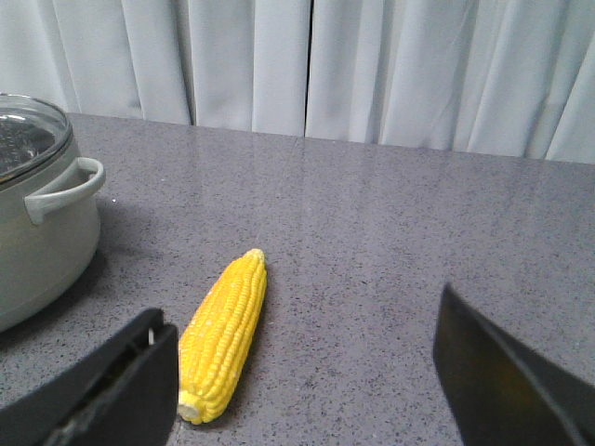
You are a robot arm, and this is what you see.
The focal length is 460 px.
Check the distance from my fingertips to the corn at (214, 346). [inches]
9.0
